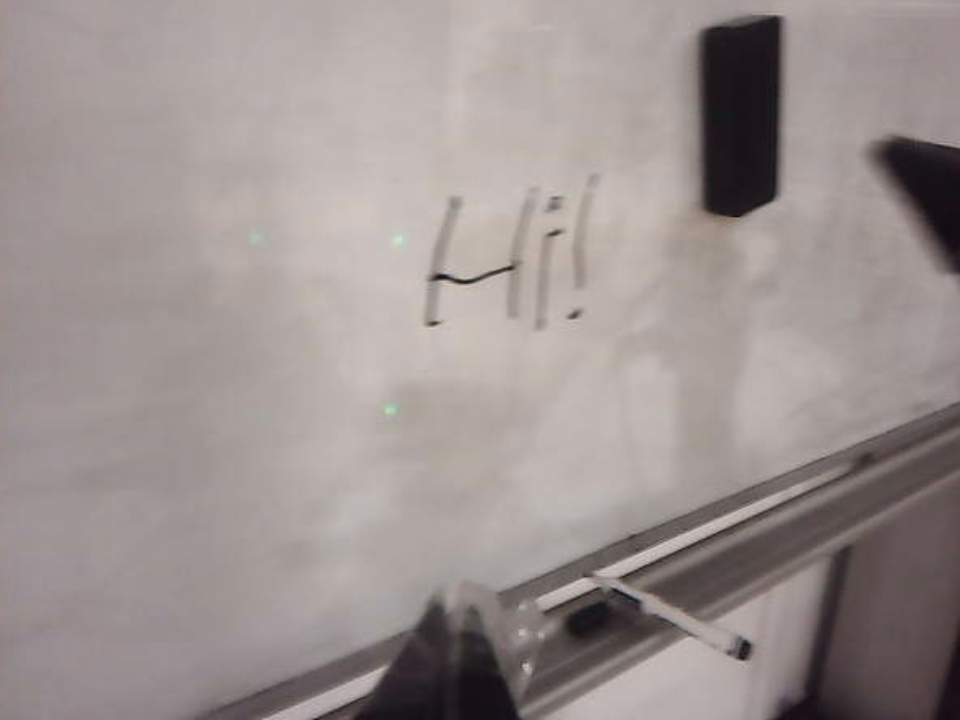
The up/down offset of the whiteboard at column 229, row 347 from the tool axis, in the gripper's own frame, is 10 cm down.
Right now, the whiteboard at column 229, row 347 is 29 cm from the gripper tips.
